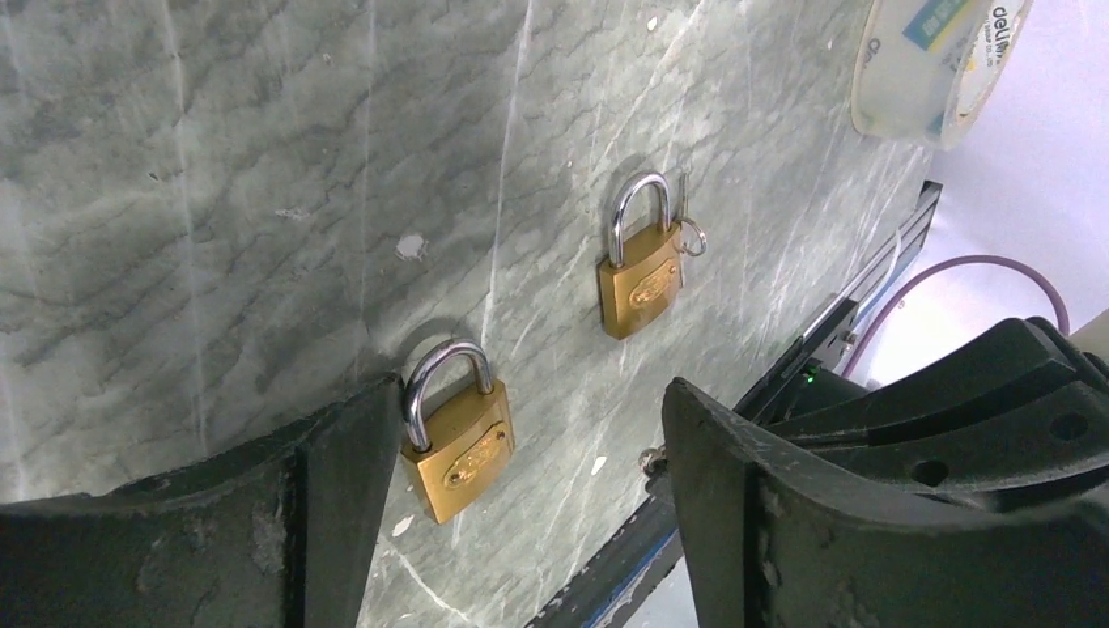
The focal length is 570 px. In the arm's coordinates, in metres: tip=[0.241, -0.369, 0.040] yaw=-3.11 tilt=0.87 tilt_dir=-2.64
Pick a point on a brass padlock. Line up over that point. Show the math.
Brass padlock: pixel (455, 452)
Going straight down, the gripper lands at: (470, 347)
Offset right in the image ≈ -0.014 m
Offset up in the image ≈ -0.026 m
Image right, in the arm's axes = (cos(yaw), sin(yaw)) = (cos(-3.11), sin(-3.11)) = (-1.000, -0.032)
Image up, in the arm's axes = (-sin(yaw), cos(yaw)) = (0.032, -1.000)
Move = offset right × image right + offset up × image up = -0.014 × (-1.000, -0.032) + (-0.026) × (0.032, -1.000) = (0.013, 0.026) m
Target = tip + move = (0.241, -0.369) + (0.013, 0.026) = (0.254, -0.343) m
Distance to move = √(0.013² + 0.026²) = 0.029 m
Lined up before moving (within 0.02 m)? 0.029 ≥ 0.02, so no
